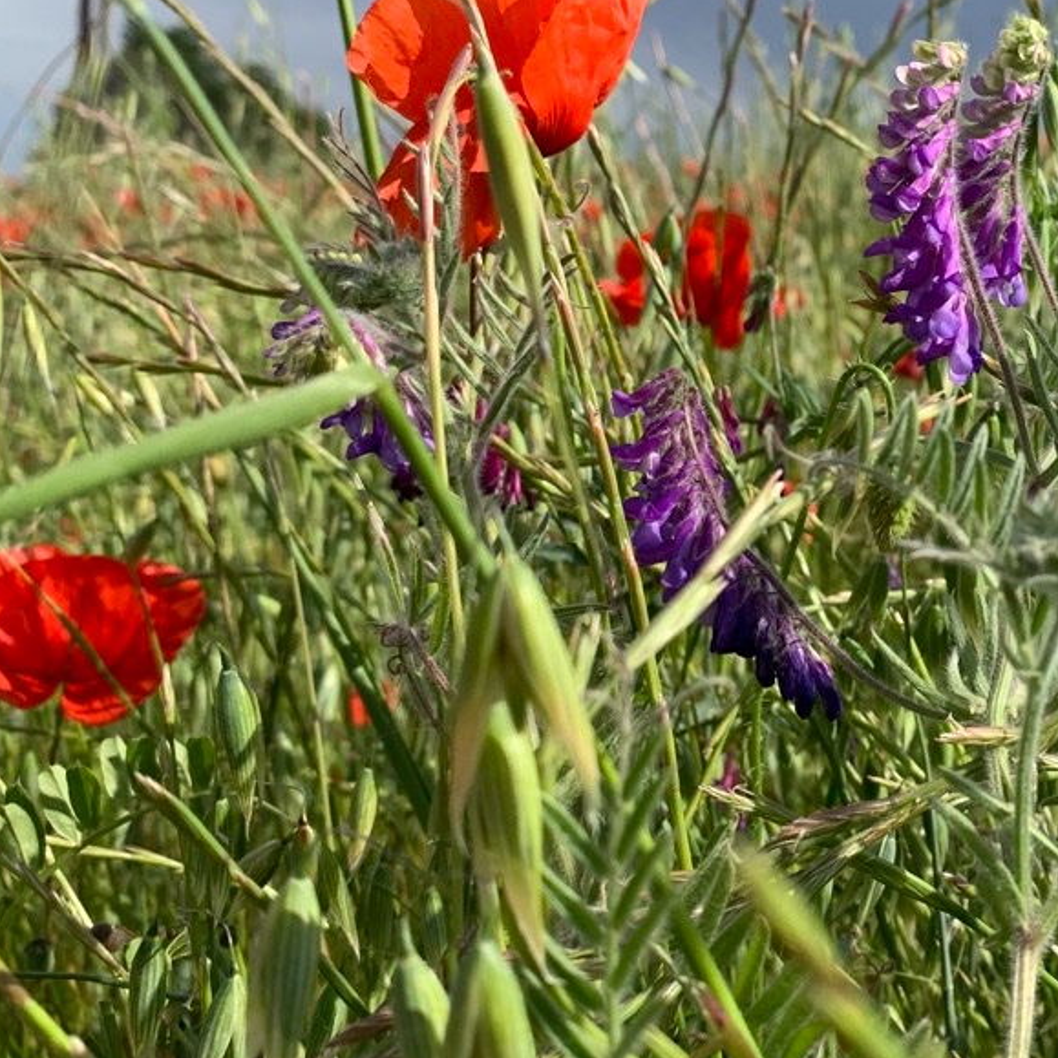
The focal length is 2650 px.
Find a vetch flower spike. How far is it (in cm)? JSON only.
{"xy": [958, 190], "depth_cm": 47.4}
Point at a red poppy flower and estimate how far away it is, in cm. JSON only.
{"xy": [529, 37], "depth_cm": 49.0}
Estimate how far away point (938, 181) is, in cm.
46.4
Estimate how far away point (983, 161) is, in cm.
47.7
